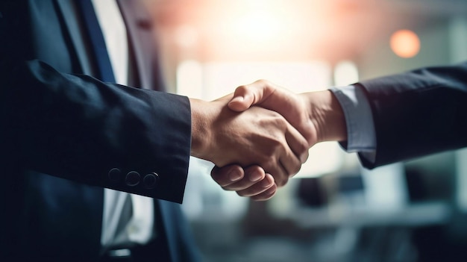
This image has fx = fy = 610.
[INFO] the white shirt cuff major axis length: 87 mm
